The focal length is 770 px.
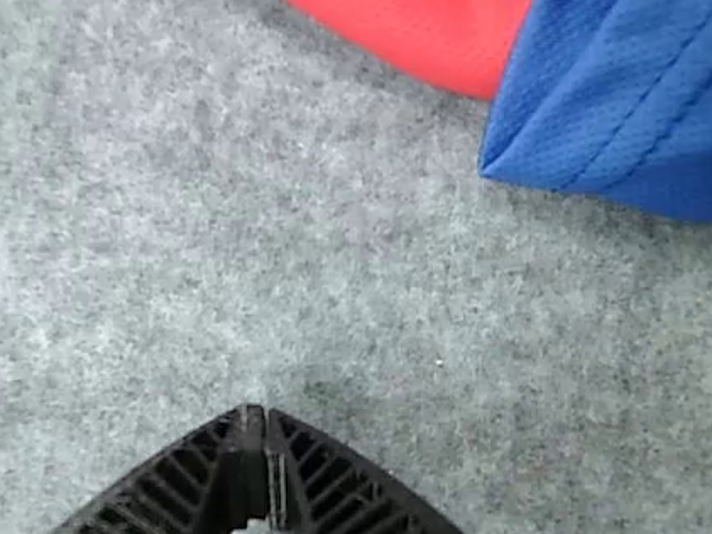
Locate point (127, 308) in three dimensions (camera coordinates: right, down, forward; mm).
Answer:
(-41, 7, 134)

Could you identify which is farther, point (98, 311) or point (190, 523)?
point (98, 311)

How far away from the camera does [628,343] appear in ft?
0.438

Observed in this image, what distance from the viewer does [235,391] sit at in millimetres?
132

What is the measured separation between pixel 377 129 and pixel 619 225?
44 mm

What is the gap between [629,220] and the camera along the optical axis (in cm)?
13.6

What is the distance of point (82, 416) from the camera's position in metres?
0.132

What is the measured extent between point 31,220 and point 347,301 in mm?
59

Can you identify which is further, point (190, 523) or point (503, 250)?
point (503, 250)

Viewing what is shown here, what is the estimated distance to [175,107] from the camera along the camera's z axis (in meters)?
0.139

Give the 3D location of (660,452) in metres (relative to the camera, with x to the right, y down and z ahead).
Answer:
(0.050, 0.031, 0.131)

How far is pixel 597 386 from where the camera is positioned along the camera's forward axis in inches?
5.22

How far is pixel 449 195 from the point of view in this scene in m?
0.137

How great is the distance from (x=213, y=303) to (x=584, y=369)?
0.211 ft

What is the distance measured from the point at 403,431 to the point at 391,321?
0.062ft

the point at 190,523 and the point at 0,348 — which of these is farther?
the point at 0,348

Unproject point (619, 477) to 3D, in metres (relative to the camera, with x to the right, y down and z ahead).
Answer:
(0.044, 0.035, 0.131)

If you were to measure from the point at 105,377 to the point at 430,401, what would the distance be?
5.7cm

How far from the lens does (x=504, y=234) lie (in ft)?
0.445

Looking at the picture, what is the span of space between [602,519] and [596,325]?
32mm

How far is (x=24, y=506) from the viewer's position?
13.0 cm
